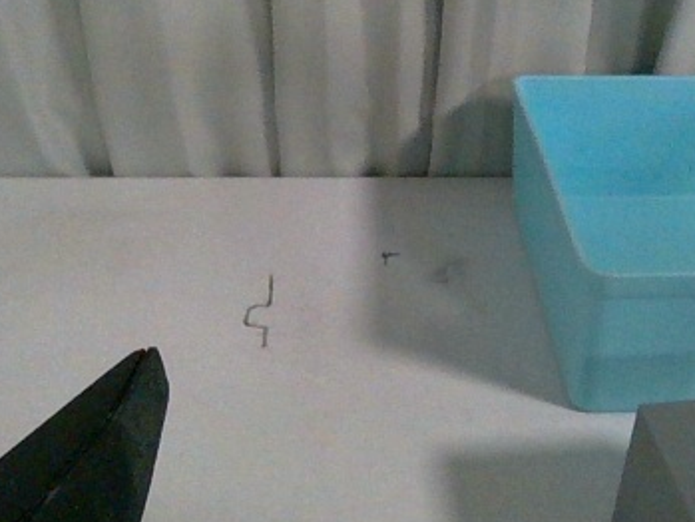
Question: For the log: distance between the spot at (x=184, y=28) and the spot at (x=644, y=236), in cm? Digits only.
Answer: 35.8

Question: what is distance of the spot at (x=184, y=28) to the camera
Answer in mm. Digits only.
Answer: 550

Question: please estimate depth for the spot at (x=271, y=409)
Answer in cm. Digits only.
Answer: 44.7

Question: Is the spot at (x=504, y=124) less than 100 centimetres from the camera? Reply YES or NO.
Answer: YES.

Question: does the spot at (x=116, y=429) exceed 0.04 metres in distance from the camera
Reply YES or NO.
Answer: YES.

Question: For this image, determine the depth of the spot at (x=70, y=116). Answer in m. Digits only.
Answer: 0.611

